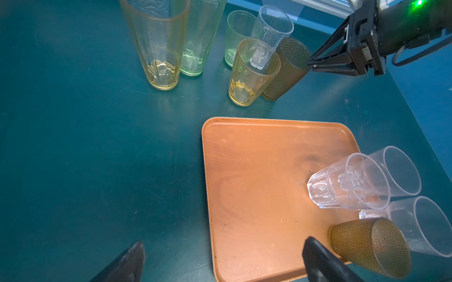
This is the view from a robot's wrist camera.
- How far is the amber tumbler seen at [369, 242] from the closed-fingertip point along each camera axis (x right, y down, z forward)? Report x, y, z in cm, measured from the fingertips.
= (20.5, 6.2, 12.5)
